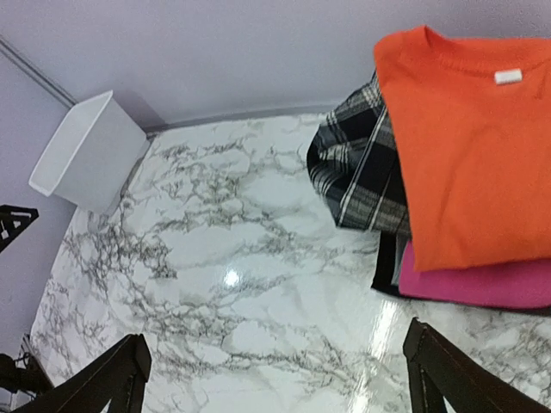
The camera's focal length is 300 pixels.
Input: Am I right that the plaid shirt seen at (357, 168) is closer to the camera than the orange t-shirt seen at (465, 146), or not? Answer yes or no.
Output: No.
